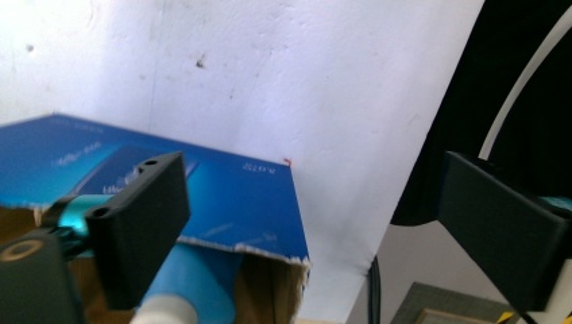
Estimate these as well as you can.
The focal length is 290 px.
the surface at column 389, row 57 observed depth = 12 in
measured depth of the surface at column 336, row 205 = 14 in
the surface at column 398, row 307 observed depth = 46 in
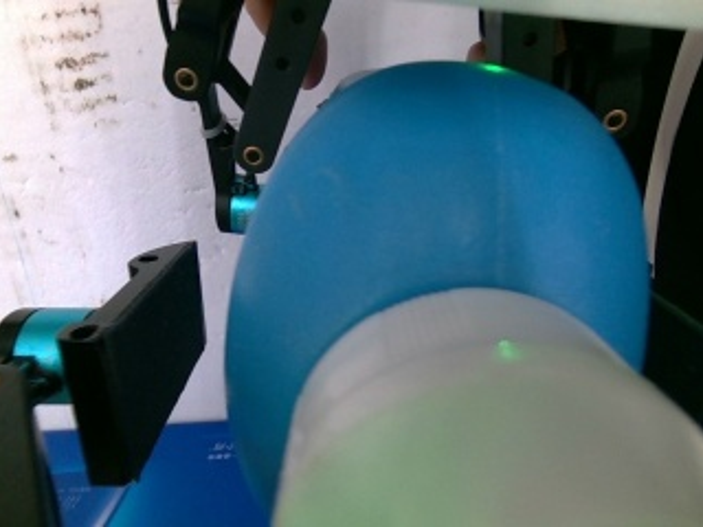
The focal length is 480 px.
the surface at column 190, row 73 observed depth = 4 in
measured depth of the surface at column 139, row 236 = 11 in
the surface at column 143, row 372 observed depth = 3 in
